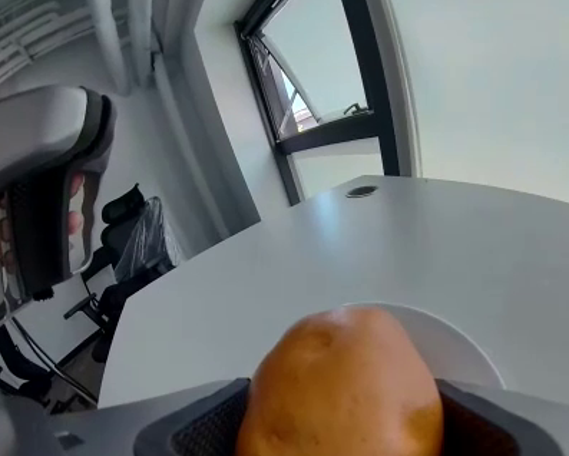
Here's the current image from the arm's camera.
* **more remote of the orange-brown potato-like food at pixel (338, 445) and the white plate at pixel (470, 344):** The white plate
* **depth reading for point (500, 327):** 3.3 inches
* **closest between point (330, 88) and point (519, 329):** Point (519, 329)
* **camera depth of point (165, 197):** 83.5 inches
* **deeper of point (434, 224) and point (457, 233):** Point (434, 224)
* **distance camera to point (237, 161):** 55.1 inches
